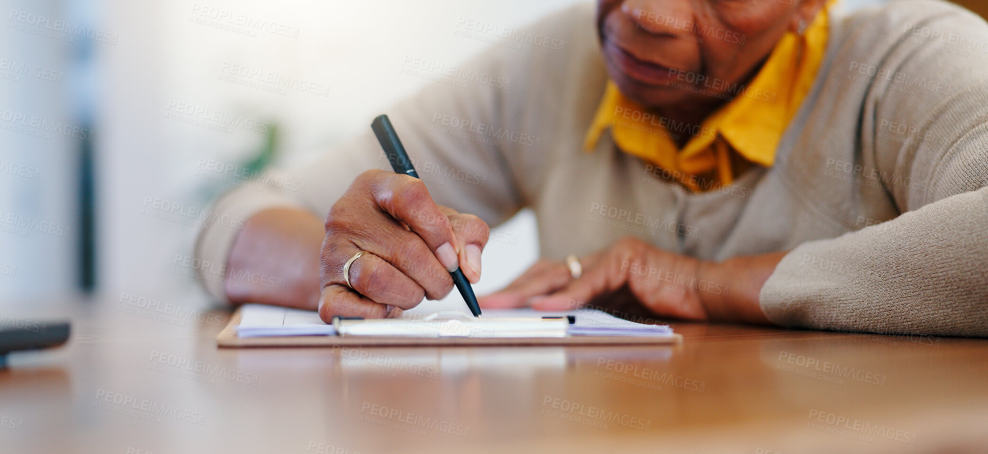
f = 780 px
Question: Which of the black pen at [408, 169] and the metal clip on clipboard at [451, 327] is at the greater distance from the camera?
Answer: the black pen

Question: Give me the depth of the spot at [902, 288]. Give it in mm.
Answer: 407 mm

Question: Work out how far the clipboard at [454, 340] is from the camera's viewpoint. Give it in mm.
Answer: 359 mm

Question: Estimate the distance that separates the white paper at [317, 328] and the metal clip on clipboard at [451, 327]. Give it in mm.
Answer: 63 mm

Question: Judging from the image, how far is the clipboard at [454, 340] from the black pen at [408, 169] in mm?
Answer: 125 mm

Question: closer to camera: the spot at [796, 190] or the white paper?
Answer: the white paper

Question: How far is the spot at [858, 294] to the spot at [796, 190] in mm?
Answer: 223 mm

